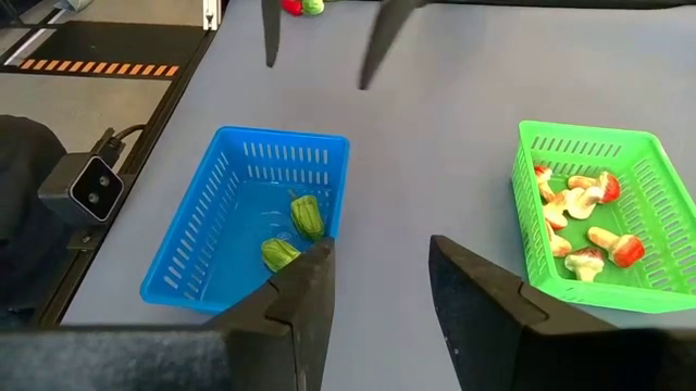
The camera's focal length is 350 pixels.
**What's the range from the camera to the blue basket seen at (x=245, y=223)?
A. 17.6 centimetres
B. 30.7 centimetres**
B. 30.7 centimetres

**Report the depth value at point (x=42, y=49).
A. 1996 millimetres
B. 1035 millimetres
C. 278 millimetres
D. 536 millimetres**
A. 1996 millimetres

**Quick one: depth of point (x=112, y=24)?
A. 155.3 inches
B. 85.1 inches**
B. 85.1 inches

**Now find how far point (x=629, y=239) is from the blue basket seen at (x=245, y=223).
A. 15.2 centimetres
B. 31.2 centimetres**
B. 31.2 centimetres

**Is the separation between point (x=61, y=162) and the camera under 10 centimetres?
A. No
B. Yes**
A. No

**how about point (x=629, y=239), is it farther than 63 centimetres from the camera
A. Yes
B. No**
B. No

